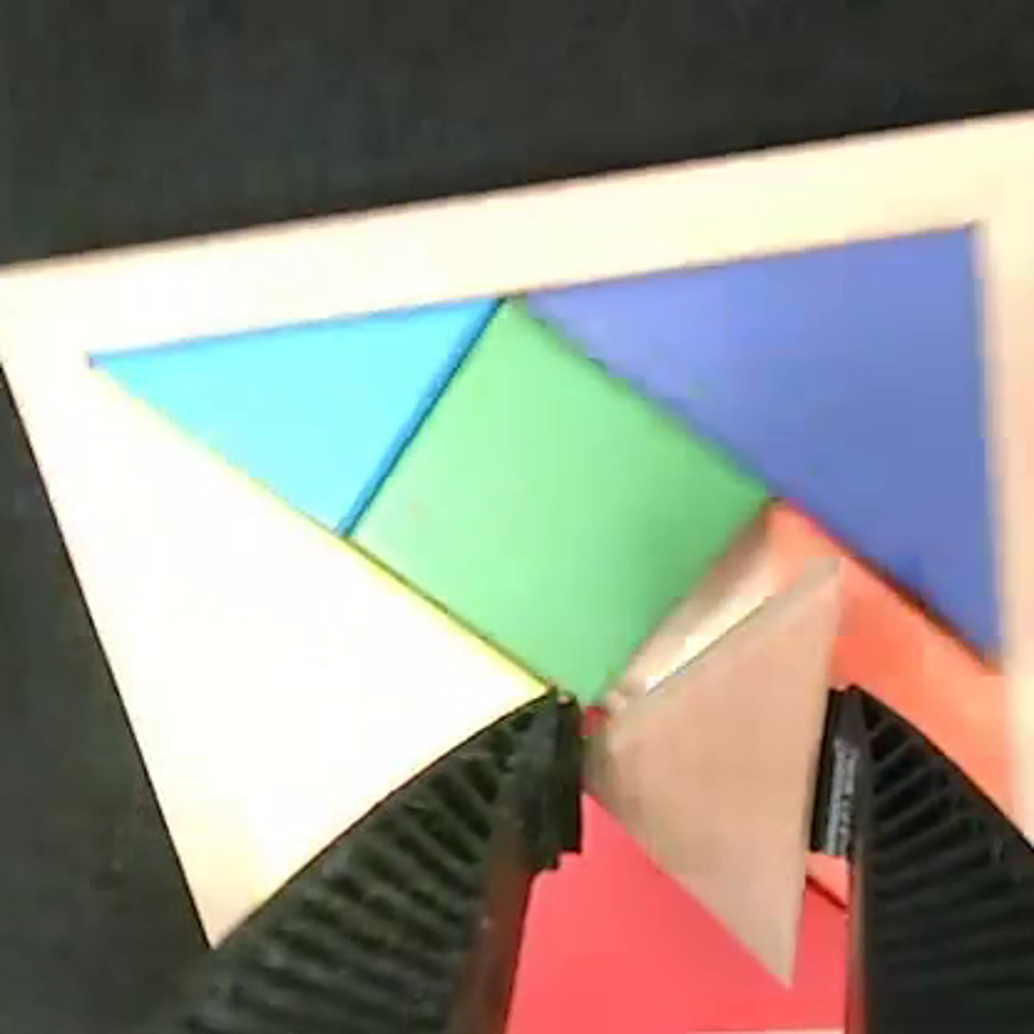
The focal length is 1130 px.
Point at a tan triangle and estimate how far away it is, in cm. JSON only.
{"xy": [724, 809], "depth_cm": 13.1}
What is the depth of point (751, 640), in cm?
12.5
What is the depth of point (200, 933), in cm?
17.3
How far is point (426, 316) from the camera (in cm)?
13.4
